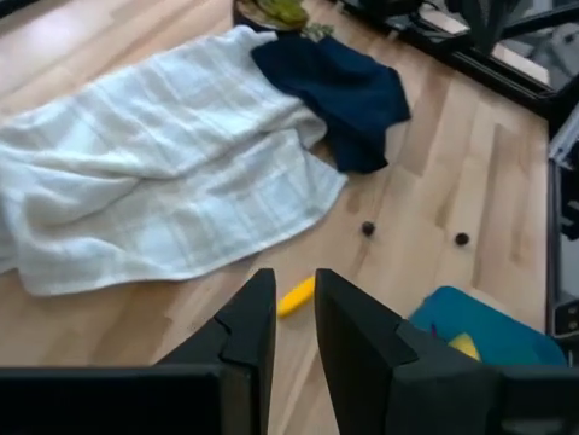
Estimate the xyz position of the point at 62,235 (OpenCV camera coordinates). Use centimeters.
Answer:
(-18.3, 1.4, 30.2)

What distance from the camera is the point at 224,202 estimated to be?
15.69 inches

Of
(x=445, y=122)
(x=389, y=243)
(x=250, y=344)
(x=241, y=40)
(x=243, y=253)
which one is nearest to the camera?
(x=250, y=344)

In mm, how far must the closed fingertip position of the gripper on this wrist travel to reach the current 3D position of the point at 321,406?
258

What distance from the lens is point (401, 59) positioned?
0.680 metres

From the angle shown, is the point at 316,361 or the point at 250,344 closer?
the point at 250,344

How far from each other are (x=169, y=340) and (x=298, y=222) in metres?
0.177

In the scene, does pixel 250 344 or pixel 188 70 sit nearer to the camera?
pixel 250 344

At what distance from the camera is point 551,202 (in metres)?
0.586

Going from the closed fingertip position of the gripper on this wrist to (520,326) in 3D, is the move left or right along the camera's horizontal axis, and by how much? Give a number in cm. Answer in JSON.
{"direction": "right", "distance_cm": 20.2}

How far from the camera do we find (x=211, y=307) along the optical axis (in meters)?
0.342

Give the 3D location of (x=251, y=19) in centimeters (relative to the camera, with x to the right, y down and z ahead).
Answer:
(-5.0, -25.4, 50.2)

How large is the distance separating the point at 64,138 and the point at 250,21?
0.927 ft

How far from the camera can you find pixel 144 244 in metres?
0.348

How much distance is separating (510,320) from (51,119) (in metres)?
0.464

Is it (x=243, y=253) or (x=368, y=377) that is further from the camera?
(x=243, y=253)

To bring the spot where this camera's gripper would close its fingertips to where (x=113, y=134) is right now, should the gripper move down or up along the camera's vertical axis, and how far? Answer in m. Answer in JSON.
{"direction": "up", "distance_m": 0.100}

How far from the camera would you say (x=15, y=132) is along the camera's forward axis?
0.343m

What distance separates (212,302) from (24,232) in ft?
0.517

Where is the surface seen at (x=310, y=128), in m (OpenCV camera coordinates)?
(0.025, -0.109, 0.484)

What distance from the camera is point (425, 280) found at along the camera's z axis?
43.4 centimetres

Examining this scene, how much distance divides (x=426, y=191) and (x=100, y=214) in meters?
0.388

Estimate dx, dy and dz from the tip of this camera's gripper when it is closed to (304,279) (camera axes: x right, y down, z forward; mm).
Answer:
(11, 41, 277)

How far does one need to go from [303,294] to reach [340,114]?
0.230m

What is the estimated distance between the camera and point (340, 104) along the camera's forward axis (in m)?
0.489

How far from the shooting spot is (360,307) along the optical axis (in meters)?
0.081

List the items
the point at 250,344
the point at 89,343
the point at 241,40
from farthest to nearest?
the point at 241,40 → the point at 89,343 → the point at 250,344
